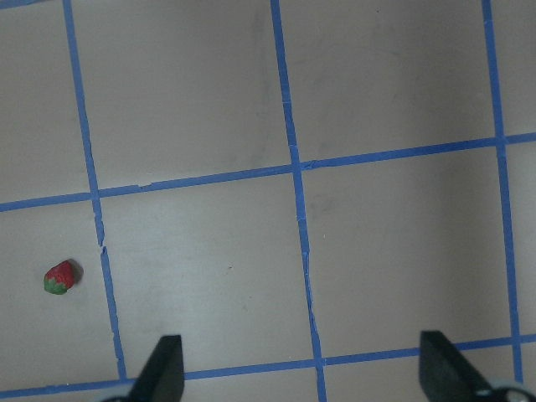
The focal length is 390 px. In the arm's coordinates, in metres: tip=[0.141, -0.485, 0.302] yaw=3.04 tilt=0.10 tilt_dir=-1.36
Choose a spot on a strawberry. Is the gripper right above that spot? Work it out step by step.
Strawberry: at (60, 276)
Going straight down, the gripper lands at: (290, 248)
Offset right in the image ≈ -0.268 m
Offset up in the image ≈ -0.025 m
Image right, in the arm's axes = (cos(yaw), sin(yaw)) = (cos(3.04), sin(3.04)) = (-0.995, 0.101)
Image up, in the arm's axes = (-sin(yaw), cos(yaw)) = (-0.101, -0.995)
Move = offset right * image right + offset up * image up = -0.268 * (-0.995, 0.101) + (-0.025) * (-0.101, -0.995) = (0.269, -0.002) m
Target = tip + move = (0.141, -0.485) + (0.269, -0.002) = (0.410, -0.487) m
Length of the move = sqrt(0.269^2 + (-0.002)^2) = 0.269 m
Lined up (within 0.02 m)? 0.269 >= 0.02, so no
